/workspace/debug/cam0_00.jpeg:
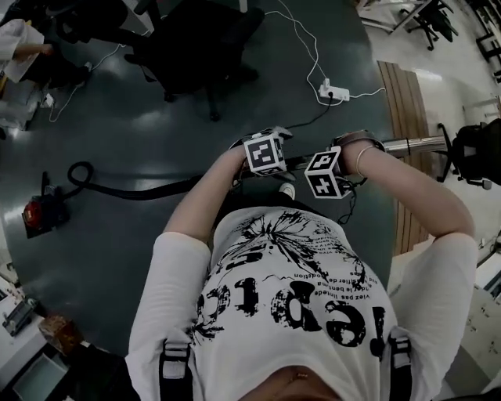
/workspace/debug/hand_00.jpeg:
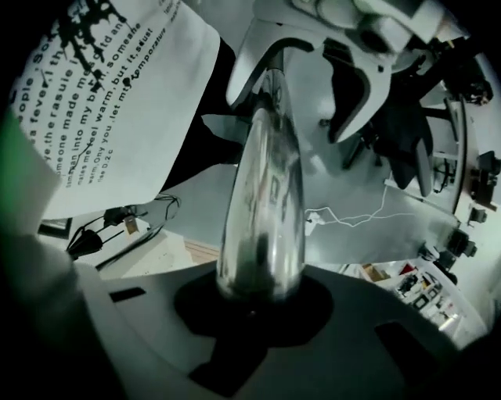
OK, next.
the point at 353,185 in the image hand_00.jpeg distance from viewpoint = 34.5 inches
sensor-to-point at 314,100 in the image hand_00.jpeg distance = 28.8 inches
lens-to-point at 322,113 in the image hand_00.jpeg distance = 29.5 inches
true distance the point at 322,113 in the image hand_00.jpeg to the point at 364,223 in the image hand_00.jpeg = 44.5 inches
